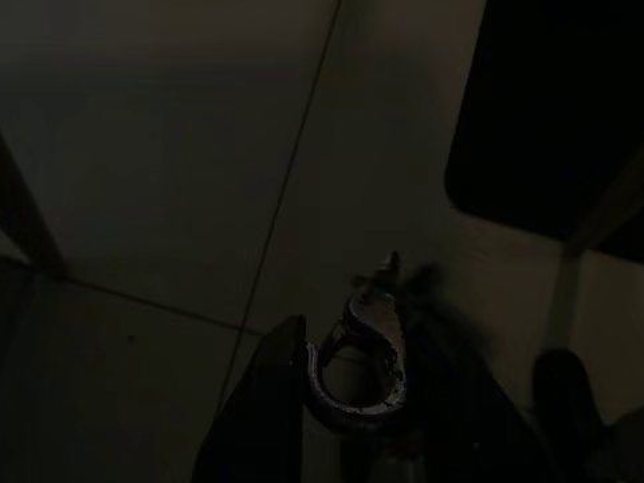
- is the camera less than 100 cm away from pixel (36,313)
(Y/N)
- Y
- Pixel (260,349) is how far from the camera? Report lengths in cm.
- 9.3 cm
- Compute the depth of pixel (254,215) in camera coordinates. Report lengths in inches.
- 27.2 in
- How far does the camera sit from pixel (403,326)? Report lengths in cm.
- 10.1 cm
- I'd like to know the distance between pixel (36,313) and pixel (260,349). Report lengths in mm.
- 651 mm
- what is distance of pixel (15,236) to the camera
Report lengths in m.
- 0.507 m
